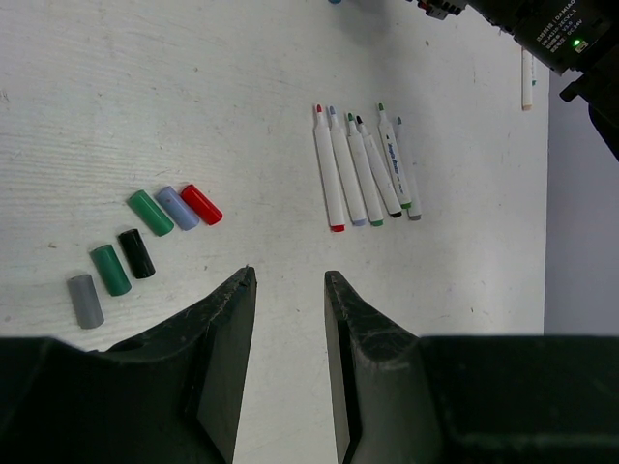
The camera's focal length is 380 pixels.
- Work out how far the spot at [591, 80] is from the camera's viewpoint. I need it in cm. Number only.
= 25.3
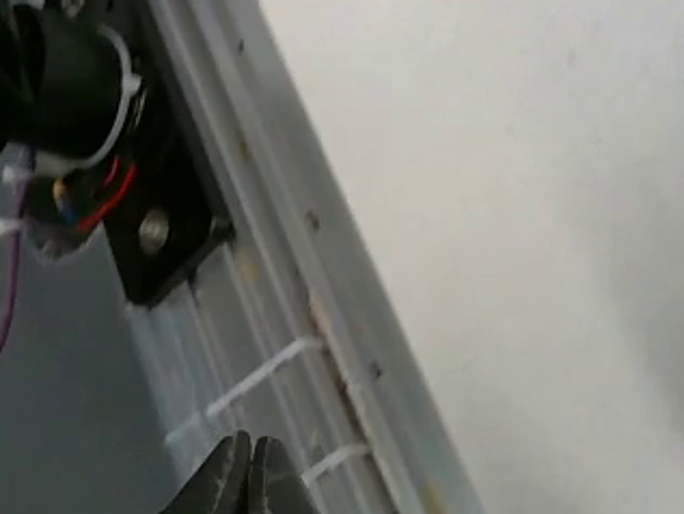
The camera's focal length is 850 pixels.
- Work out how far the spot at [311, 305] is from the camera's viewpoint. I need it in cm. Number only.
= 33.4
